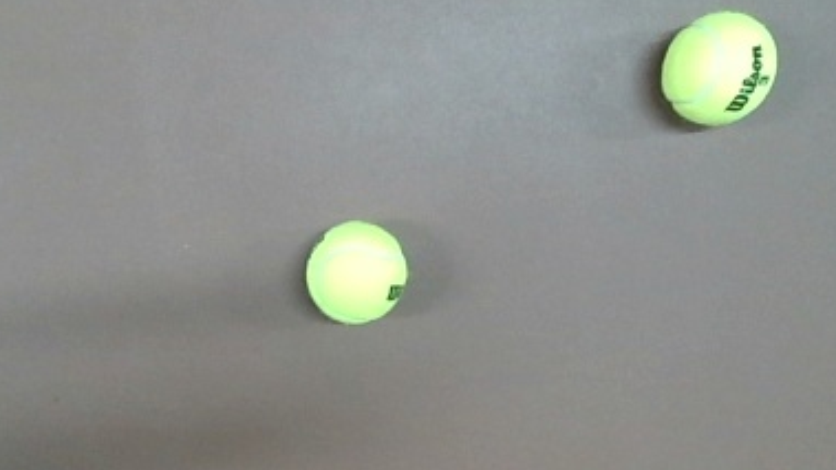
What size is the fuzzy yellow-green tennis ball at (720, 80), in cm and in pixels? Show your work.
True size: about 6.9 cm
Edge pixels: (720, 12), (720, 124)
Apparent size = 124 - 12 = 112 px
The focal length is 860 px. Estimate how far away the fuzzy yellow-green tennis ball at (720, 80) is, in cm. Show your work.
Depth = focal length * true size / apparent size = 860 * 6.9 / 112 = 53.0 cm
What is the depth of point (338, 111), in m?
0.59
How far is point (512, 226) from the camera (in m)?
0.60
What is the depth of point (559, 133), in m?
0.59
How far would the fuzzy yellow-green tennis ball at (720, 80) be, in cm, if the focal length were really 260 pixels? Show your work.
Depth = focal length * true size / apparent size = 260 * 6.9 / 112 = 16.0 cm
